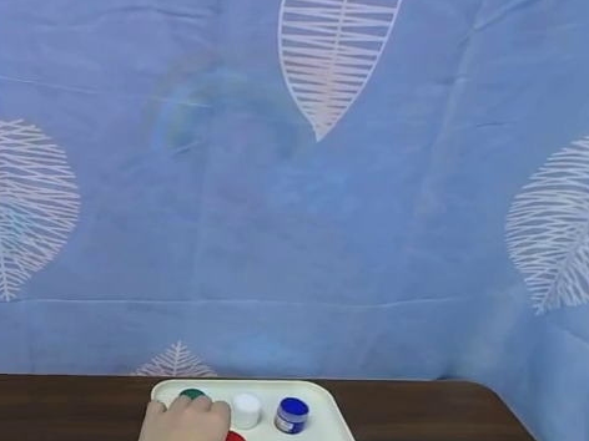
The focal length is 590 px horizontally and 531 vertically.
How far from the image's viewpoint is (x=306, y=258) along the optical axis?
26.15 inches

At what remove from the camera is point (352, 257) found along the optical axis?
67.7 cm

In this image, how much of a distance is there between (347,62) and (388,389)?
0.448 m

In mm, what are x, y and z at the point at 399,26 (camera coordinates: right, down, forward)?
(77, -172, 568)

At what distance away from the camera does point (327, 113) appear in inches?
22.61

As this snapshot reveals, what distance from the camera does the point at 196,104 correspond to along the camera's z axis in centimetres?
54.9

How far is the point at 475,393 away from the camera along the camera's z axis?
32.73 inches

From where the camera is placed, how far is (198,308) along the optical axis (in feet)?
2.227

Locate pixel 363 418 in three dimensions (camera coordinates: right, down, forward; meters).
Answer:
(0.081, 0.256, 0.722)

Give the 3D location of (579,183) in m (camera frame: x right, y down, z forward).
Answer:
(0.272, -0.034, 0.725)

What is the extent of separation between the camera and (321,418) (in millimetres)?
699

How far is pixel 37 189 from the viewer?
0.547m

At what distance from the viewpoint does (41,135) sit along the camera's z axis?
0.520m

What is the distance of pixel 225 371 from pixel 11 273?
30.3 centimetres
